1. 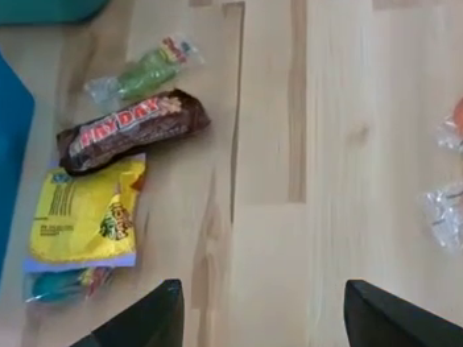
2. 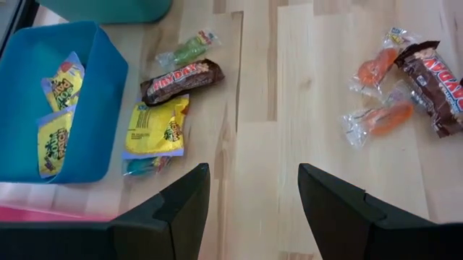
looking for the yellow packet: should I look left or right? left
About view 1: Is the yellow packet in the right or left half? left
